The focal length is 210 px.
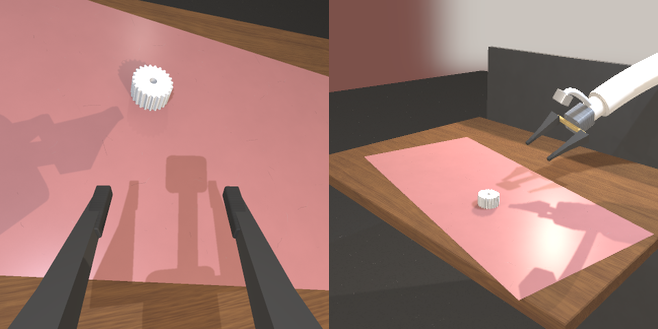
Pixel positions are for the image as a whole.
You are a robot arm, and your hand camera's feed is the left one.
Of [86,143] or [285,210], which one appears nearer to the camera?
[86,143]

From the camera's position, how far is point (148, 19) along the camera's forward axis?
0.291 meters

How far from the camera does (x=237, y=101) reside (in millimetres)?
276

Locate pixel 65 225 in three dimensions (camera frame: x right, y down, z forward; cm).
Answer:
(-8.3, 5.2, 17.7)

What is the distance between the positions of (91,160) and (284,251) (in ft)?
0.719

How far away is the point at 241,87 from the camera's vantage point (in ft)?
0.941

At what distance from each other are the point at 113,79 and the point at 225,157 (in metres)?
0.159

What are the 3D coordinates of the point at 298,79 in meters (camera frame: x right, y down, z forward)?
(0.215, -0.136, 0.324)

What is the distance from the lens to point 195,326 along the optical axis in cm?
17.2

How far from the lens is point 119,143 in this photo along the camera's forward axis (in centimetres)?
21.4

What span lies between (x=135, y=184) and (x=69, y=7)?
0.244 m

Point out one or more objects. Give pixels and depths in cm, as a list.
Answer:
- gear [149,90]: 21.8 cm

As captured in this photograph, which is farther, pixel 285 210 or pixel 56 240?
pixel 285 210

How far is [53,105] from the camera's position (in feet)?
0.698

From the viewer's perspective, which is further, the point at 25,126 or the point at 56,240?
the point at 25,126

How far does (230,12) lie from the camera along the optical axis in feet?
5.509

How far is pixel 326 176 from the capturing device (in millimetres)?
265

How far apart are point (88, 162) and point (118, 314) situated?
0.130 meters
